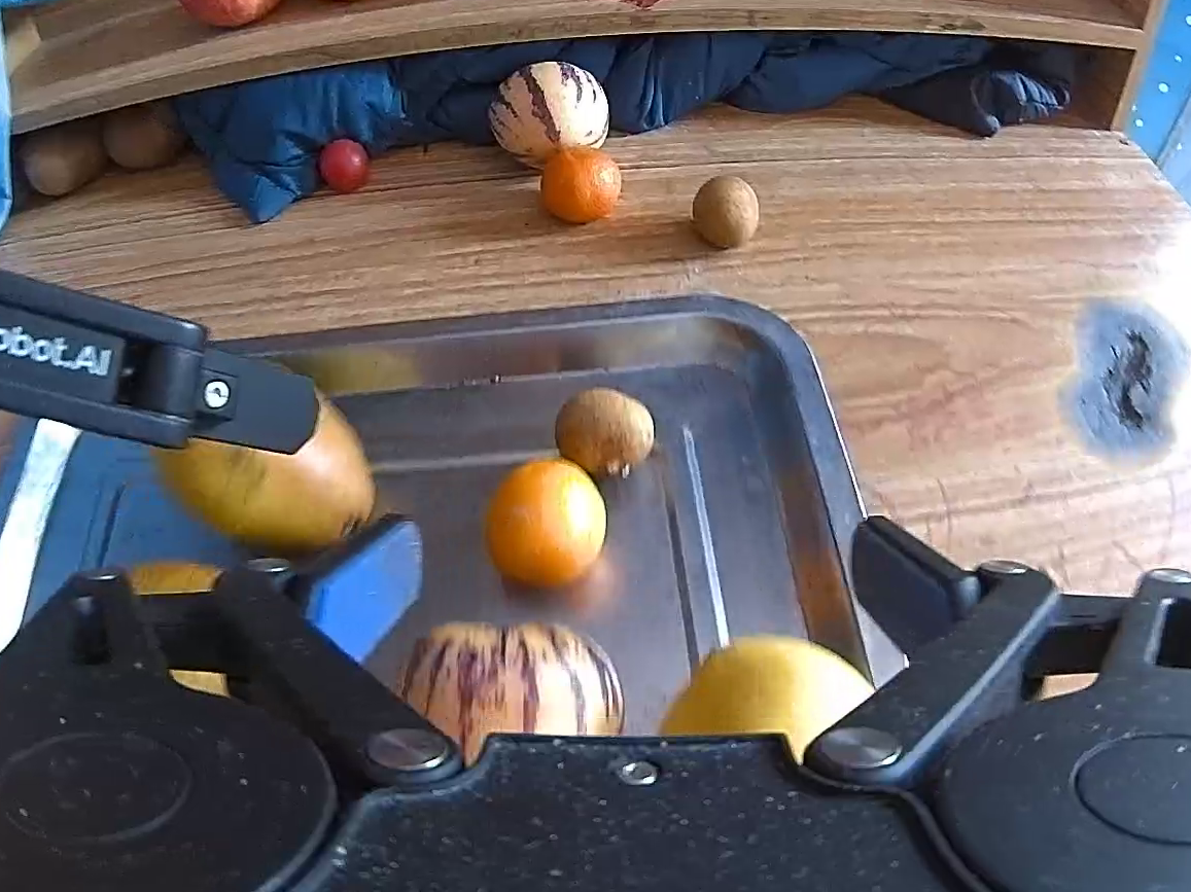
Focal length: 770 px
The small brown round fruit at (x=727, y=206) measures 26mm across.
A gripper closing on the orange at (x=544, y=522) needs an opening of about 32mm.
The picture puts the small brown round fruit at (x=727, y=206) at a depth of 293mm.
